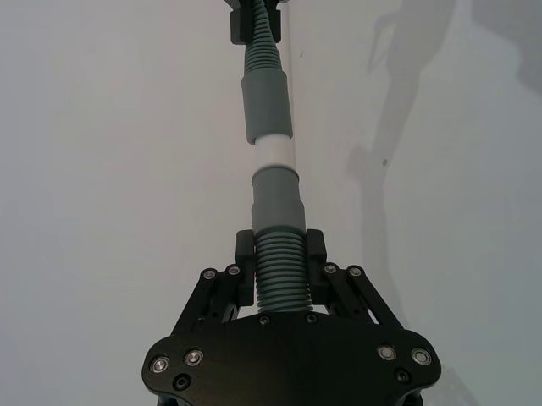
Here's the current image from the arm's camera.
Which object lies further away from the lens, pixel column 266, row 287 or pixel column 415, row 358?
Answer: pixel column 266, row 287
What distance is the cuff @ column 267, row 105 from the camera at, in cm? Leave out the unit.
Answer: 17.6
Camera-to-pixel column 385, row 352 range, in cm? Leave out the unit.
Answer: 10.5
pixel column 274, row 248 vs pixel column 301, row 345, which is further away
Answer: pixel column 274, row 248
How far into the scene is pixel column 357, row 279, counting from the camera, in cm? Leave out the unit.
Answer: 14.5
